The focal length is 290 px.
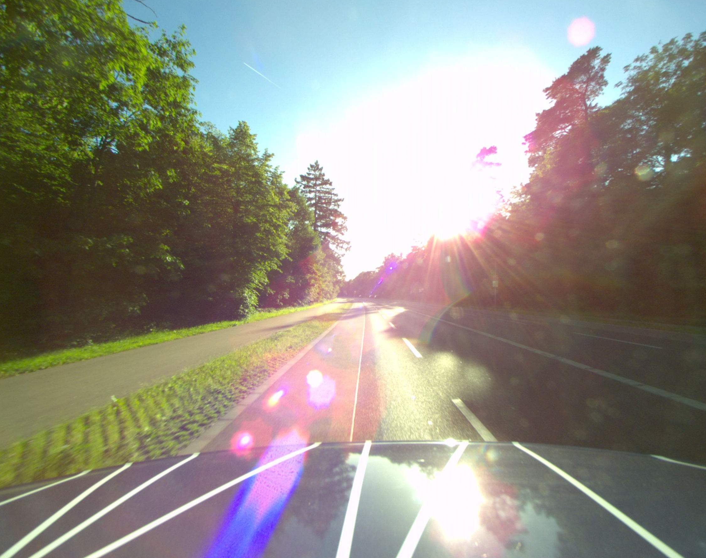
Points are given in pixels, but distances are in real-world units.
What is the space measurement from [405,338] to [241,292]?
1190 centimetres

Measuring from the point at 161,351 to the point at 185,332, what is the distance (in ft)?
15.0

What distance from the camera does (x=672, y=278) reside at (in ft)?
42.0

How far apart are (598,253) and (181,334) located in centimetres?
2508

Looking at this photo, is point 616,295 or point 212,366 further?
point 616,295

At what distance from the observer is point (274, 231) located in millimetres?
17777

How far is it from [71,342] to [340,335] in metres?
8.52

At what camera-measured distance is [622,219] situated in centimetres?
1632

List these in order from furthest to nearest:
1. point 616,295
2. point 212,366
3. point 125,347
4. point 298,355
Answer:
point 616,295 → point 125,347 → point 298,355 → point 212,366

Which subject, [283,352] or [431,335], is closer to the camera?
[283,352]

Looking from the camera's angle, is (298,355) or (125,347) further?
(125,347)

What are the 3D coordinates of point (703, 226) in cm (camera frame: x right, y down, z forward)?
(1604, -240, 1242)

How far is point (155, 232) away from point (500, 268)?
3439 cm

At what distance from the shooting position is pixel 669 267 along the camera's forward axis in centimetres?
1344

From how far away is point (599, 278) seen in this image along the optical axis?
20508 mm

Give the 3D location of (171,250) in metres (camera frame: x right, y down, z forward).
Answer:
(-7.77, -1.19, 12.95)

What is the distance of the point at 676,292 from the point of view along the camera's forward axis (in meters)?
14.4

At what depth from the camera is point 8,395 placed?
17.0ft

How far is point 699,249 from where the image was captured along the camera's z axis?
497 inches

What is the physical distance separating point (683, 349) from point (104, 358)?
50.7 ft

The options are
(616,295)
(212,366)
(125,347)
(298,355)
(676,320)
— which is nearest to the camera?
(212,366)

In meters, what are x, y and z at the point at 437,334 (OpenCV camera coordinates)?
(3.32, 2.17, 10.88)

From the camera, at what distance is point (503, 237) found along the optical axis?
35036 millimetres
